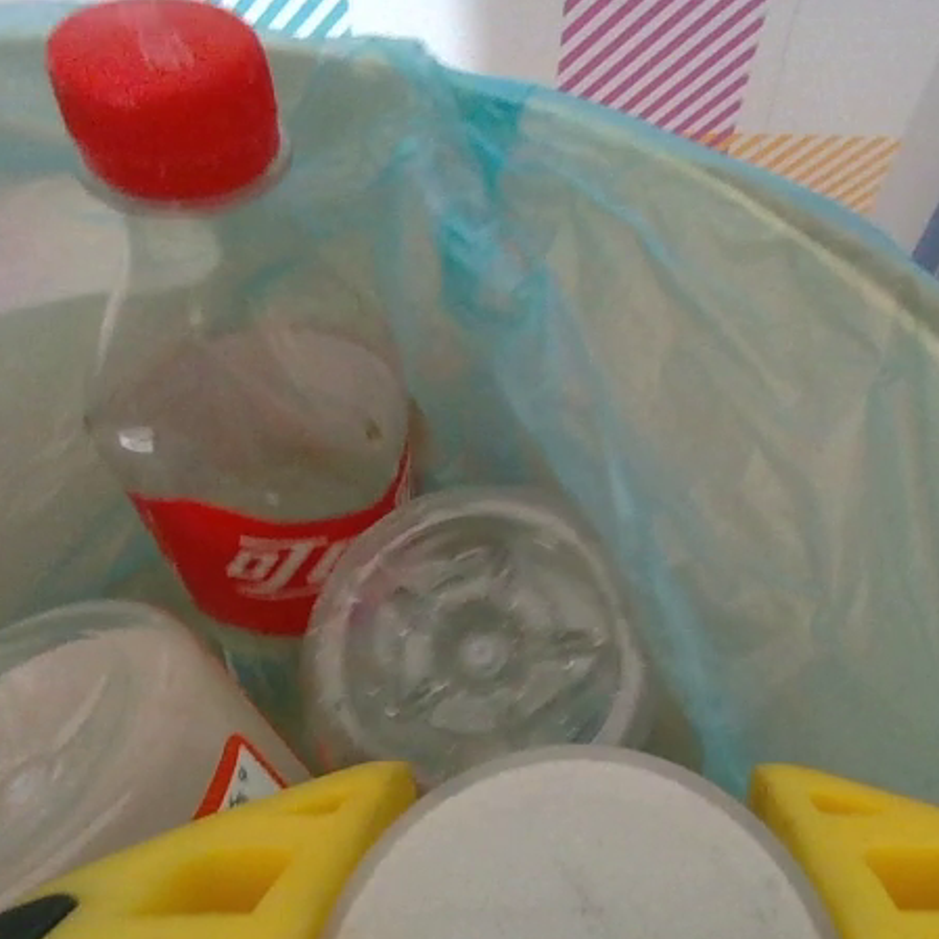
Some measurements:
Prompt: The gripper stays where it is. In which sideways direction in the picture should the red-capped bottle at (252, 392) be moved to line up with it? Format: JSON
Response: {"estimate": "right"}

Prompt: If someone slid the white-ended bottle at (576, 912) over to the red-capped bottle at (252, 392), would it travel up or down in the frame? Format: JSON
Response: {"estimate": "up"}

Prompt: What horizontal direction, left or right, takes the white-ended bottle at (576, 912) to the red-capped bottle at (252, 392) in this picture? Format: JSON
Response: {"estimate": "left"}

